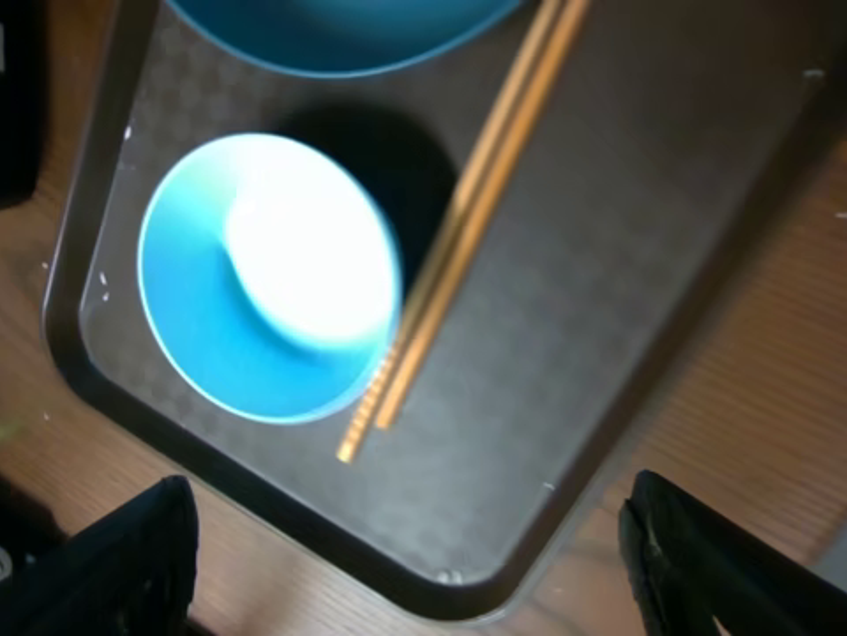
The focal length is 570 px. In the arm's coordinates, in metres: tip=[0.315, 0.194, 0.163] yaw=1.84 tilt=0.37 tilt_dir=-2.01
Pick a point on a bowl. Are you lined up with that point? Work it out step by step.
Bowl: pixel (283, 364)
Spot straight below the gripper: (511, 323)
Gap right in the picture ≈ -0.107 m
Gap up in the picture ≈ -0.024 m
Picture right, in the arm's axes = (cos(yaw), sin(yaw)) = (cos(1.84), sin(1.84)) = (-0.266, 0.964)
Picture up, in the arm's axes = (-sin(yaw), cos(yaw)) = (-0.964, -0.266)
Move = gap right × picture right + gap up × picture up = -0.107 × (-0.266, 0.964) + (-0.024) × (-0.964, -0.266) = (0.052, -0.097) m
Target = tip + move = (0.315, 0.194) + (0.052, -0.097) = (0.367, 0.097) m
Distance to move = √(0.052² + (-0.097)²) = 0.110 m
Lined up (within 0.02 m)? 0.110 ≥ 0.02, so no
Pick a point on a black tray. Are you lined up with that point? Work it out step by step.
Black tray: pixel (701, 105)
Spot straight below the gripper: (511, 323)
Gap right in the picture ≈ 0.069 m
Gap up in the picture ≈ 0.090 m
Picture right, in the arm's axes = (cos(yaw), sin(yaw)) = (cos(1.84), sin(1.84)) = (-0.266, 0.964)
Picture up, in the arm's axes = (-sin(yaw), cos(yaw)) = (-0.964, -0.266)
Move = gap right × picture right + gap up × picture up = 0.069 × (-0.266, 0.964) + 0.090 × (-0.964, -0.266) = (-0.105, 0.043) m
Target = tip + move = (0.315, 0.194) + (-0.105, 0.043) = (0.210, 0.237) m
Distance to move = √((-0.105)² + 0.043²) = 0.113 m
Lined up (within 0.02 m)? 0.113 ≥ 0.02, so no
